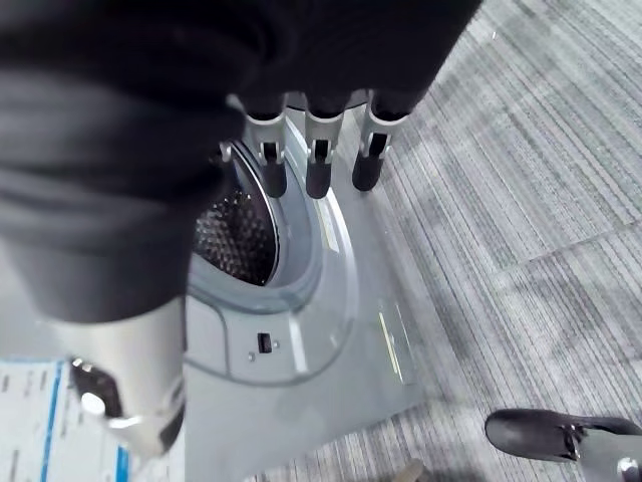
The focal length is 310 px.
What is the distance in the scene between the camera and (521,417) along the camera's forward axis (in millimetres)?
466

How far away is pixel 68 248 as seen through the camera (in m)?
0.053

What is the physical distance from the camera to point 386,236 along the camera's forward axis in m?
0.661

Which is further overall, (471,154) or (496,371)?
(471,154)

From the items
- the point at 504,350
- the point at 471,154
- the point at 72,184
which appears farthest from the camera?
the point at 471,154

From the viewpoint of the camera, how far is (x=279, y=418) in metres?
0.261

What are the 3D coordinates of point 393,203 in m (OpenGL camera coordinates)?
(0.170, 0.118, -0.669)

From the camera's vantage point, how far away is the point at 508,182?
1.806 feet

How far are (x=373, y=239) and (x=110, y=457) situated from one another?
581mm

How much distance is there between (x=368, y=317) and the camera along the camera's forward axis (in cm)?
46.7

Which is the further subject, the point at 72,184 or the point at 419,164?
the point at 419,164

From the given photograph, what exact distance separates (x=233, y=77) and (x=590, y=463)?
0.559 metres

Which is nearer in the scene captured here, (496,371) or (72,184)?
(72,184)

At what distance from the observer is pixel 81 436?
0.421ft

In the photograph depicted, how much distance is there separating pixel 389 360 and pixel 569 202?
1.233ft

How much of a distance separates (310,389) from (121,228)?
28.7cm

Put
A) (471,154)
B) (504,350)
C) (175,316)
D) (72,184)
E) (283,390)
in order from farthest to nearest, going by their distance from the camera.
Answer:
(471,154) → (504,350) → (283,390) → (175,316) → (72,184)

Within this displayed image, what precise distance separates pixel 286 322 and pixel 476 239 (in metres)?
0.412

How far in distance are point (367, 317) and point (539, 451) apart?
0.301 metres

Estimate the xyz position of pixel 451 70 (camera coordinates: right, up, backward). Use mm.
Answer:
(288, 394, -660)

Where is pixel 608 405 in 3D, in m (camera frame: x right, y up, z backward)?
(0.400, -0.199, -0.424)

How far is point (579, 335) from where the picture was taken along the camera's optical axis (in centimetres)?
45.6

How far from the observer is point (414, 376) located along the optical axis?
545mm
